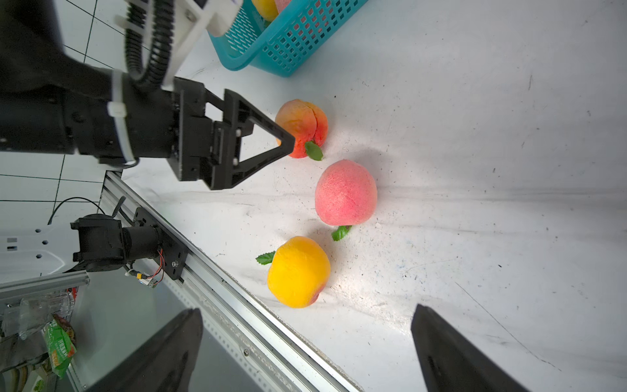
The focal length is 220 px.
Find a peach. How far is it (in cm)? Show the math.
Location: (347, 187)
Opposite edges: (314, 194), (376, 191)
Span in the image = √((376 − 314)² + (194 − 191)²) = 62 px
Physical span ≈ 6.7 cm
Distance = focal length × physical span / span in the image = 220 × 6.7 / 62 = 23.8 cm
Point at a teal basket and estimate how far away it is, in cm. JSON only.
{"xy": [325, 14], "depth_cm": 26.8}
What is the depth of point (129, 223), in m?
0.499
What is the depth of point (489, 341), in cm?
21.9
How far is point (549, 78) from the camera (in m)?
0.210
